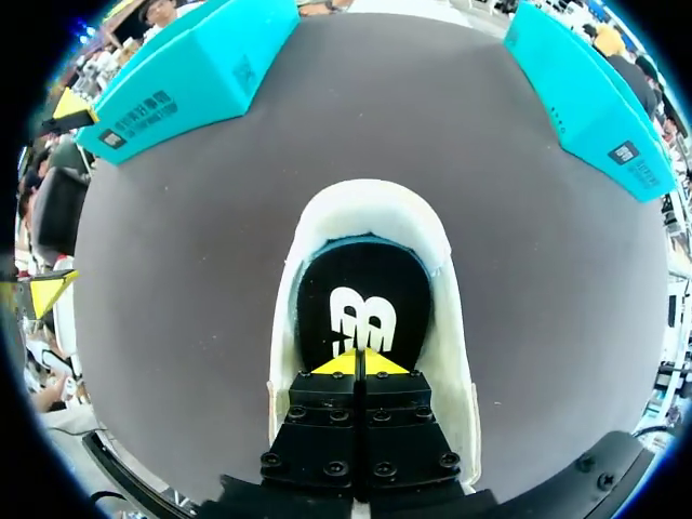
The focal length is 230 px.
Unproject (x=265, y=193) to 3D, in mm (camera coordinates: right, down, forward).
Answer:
(-87, -67, 188)

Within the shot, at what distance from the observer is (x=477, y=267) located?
175mm

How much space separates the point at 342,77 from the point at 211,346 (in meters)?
0.328

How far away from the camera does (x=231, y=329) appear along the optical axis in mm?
176

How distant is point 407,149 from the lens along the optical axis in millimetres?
188

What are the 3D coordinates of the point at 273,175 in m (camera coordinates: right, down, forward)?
(-0.082, -0.084, 0.190)

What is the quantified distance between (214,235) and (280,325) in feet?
0.489

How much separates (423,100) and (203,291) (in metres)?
0.303

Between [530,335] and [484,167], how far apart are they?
0.557 ft

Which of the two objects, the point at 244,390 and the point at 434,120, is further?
the point at 434,120

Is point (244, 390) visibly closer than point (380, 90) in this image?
Yes

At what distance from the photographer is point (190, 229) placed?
0.615ft

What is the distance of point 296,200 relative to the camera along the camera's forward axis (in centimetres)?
18.6

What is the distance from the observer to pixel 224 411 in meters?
0.167

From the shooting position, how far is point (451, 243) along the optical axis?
0.178 meters

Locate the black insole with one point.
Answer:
[362, 293]

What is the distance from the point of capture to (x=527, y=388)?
0.160 metres
